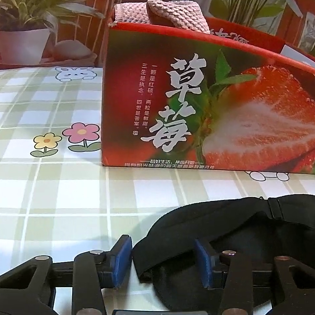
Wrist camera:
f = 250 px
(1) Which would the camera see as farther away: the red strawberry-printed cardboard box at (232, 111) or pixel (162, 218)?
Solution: red strawberry-printed cardboard box at (232, 111)
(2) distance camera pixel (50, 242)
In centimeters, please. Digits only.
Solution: 15.1
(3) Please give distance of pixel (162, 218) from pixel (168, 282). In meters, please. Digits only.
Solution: 0.048
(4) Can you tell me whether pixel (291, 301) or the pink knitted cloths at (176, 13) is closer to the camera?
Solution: pixel (291, 301)
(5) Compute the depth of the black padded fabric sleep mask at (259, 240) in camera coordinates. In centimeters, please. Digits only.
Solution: 16.0
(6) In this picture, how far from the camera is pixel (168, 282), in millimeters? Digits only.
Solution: 128
